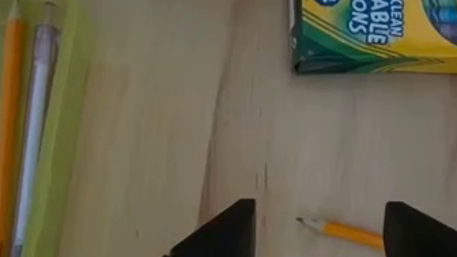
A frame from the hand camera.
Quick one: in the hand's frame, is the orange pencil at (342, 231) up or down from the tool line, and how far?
The up/down move of the end effector in its own frame that lines it up with the orange pencil at (342, 231) is 6.0 cm down.
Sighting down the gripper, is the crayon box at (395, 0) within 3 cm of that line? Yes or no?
no
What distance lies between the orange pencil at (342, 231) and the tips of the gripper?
The Euclidean distance from the gripper fingertips to the orange pencil at (342, 231) is 11.8 cm.
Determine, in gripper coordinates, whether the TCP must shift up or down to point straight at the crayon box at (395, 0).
In the gripper's frame, the vertical direction toward the crayon box at (395, 0) is up.
